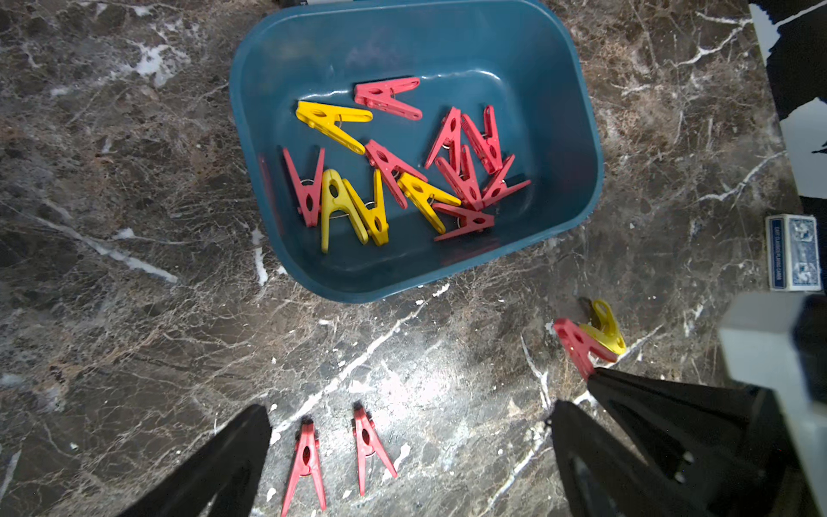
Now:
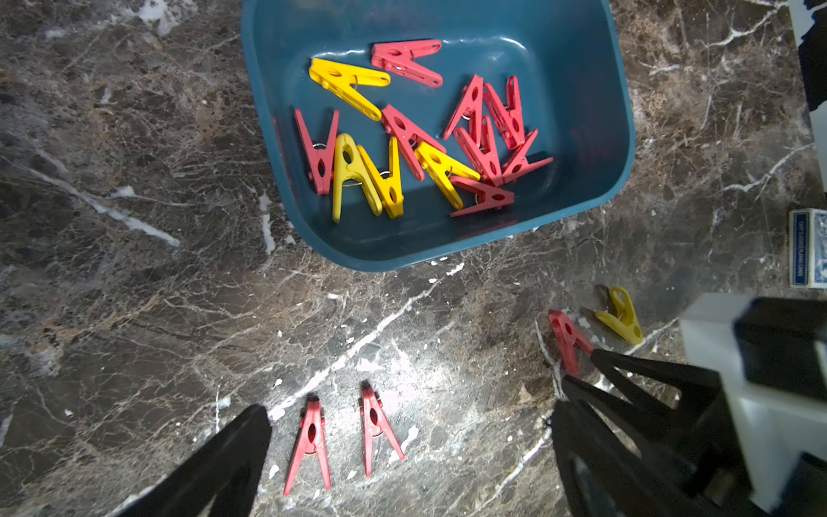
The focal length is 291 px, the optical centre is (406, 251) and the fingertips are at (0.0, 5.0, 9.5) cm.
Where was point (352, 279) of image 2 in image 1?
[341, 305]
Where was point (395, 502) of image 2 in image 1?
out of view
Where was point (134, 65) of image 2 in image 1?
[132, 116]
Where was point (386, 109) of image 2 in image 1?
[369, 144]
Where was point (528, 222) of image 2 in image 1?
[511, 245]
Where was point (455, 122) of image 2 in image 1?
[435, 152]
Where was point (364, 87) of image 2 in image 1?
[348, 124]
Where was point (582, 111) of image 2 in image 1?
[554, 137]
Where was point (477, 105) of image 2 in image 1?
[456, 135]
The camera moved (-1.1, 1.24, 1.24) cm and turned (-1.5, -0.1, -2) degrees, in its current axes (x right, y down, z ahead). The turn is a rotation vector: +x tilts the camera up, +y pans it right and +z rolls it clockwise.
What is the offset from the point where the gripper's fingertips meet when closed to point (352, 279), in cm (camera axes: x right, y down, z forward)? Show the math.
Same point in image 1: (341, 305)
Lens distortion: small, but non-square pixels can throw off triangulation
Estimated depth ≈ 21.7 cm
Right of the camera = (x − centre x) × depth / focal length = (352 − 406) × 21.7 / 291 = -4.0 cm
Down from the camera = (y − centre y) × depth / focal length = (279 − 251) × 21.7 / 291 = 2.1 cm
From the fingertips = (right, down, depth) − fingertips = (-4.0, 2.1, 21.7) − (0.0, 5.0, 9.5) = (-4.0, -2.9, 12.2) cm
Would closing now pinch that exact spot? no
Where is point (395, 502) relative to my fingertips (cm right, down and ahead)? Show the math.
Same point in image 1: out of view, so can't triangulate
Estimated depth ≈ 22.3 cm
Right of the camera ≈ -0.8 cm
Down from the camera ≈ 18.1 cm
From the fingertips = (right, down, depth) − fingertips = (-0.8, 18.1, 22.3) − (0.0, 5.0, 9.5) = (-0.8, 13.1, 12.8) cm
Would closing now pinch that exact spot? no
